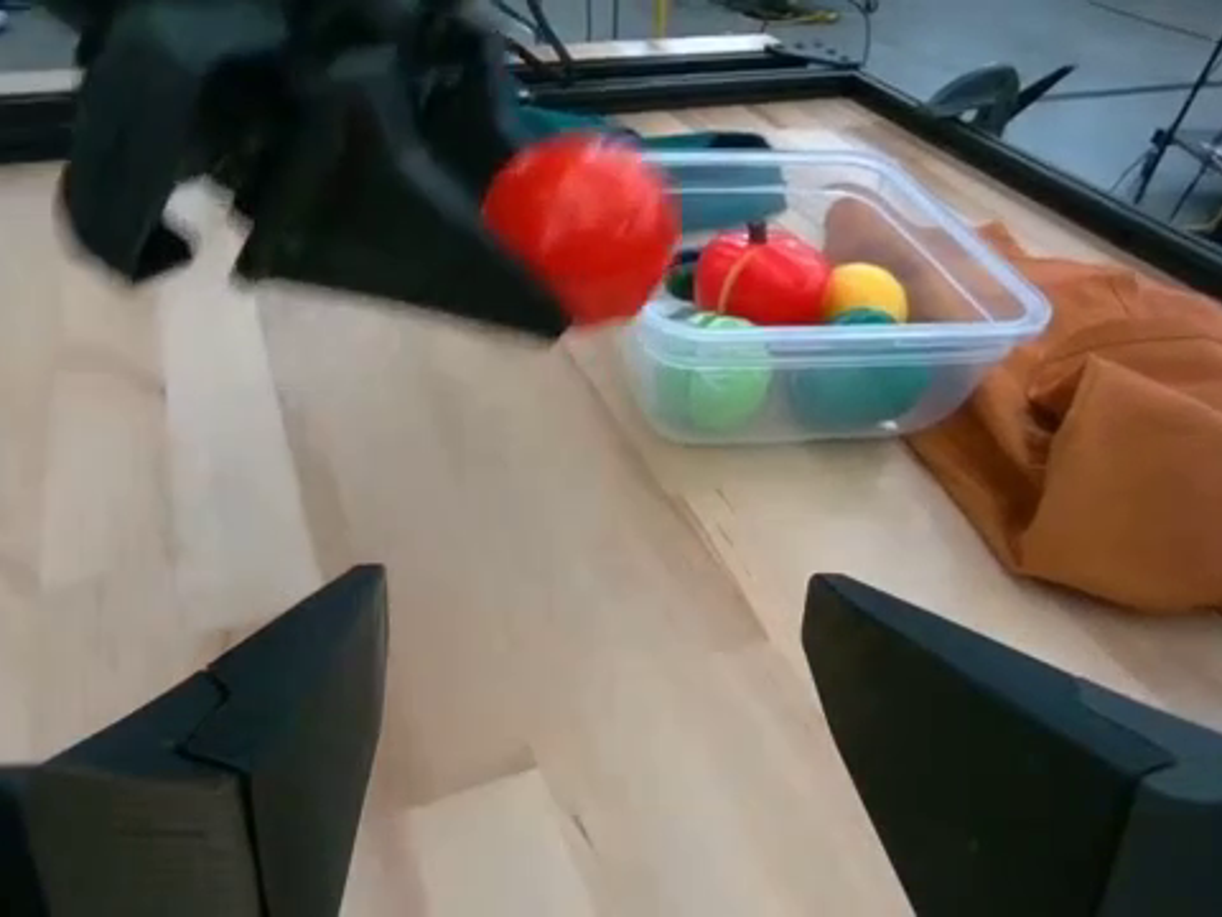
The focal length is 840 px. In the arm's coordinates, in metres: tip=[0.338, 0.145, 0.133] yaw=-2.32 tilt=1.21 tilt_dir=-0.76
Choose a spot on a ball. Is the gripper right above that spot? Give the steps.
Ball: at (579, 222)
Spot straight below the gripper: below the image
Offset right in the image ≈ 0.006 m
Offset up in the image ≈ 0.126 m
Image right, in the arm's axes = (cos(yaw), sin(yaw)) = (cos(-2.32), sin(-2.32)) = (-0.681, -0.732)
Image up, in the arm's axes = (-sin(yaw), cos(yaw)) = (0.732, -0.681)
Move = offset right * image right + offset up * image up = 0.006 * (-0.681, -0.732) + 0.126 * (0.732, -0.681) = (0.088, -0.090) m
New position = tip + move = (0.338, 0.145) + (0.088, -0.090) = (0.426, 0.055) m
Length of the move = sqrt(0.088^2 + (-0.090)^2) = 0.126 m
Lined up (within 0.02 m)? 0.126 >= 0.02, so no
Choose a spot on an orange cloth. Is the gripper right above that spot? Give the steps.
Orange cloth: at (1144, 457)
Spot straight below the gripper: below the image
Offset right in the image ≈ 0.208 m
Offset up in the image ≈ 0.147 m
Image right, in the arm's axes = (cos(yaw), sin(yaw)) = (cos(-2.32), sin(-2.32)) = (-0.681, -0.732)
Image up, in the arm's axes = (-sin(yaw), cos(yaw)) = (0.732, -0.681)
Move = offset right * image right + offset up * image up = 0.208 * (-0.681, -0.732) + 0.147 * (0.732, -0.681) = (-0.034, -0.252) m
New position = tip + move = (0.338, 0.145) + (-0.034, -0.252) = (0.304, -0.107) m
Length of the move = sqrt((-0.034)^2 + (-0.252)^2) = 0.254 m
Lined up (within 0.02 m)? 0.254 >= 0.02, so no
